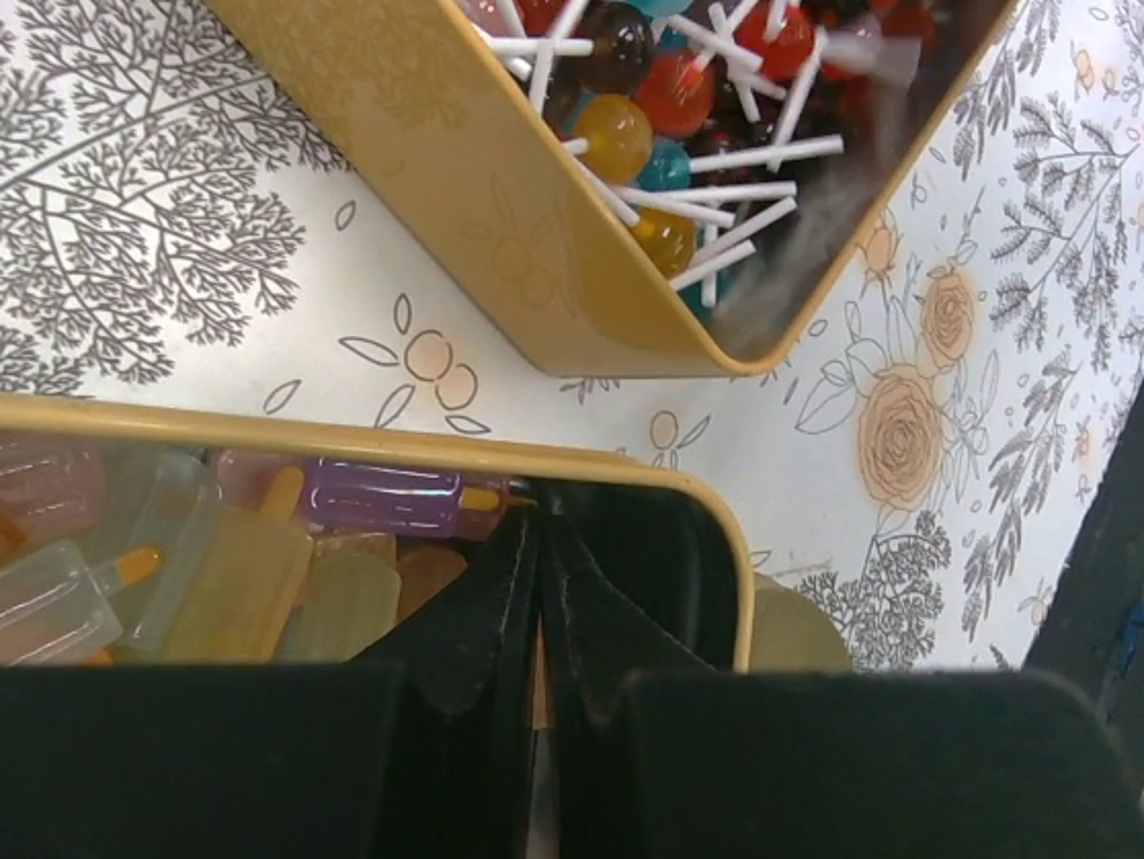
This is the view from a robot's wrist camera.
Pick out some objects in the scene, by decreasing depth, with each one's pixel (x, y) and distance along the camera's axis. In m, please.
- red lollipop: [790, 50]; 0.154 m
- blue lollipop: [667, 169]; 0.149 m
- yellow lollipop: [669, 240]; 0.149 m
- red lollipop: [677, 97]; 0.144 m
- yellow lollipop: [618, 132]; 0.140 m
- clear popsicle: [349, 599]; 0.131 m
- purple popsicle: [390, 499]; 0.129 m
- clear popsicle: [242, 595]; 0.124 m
- clear popsicle: [169, 501]; 0.120 m

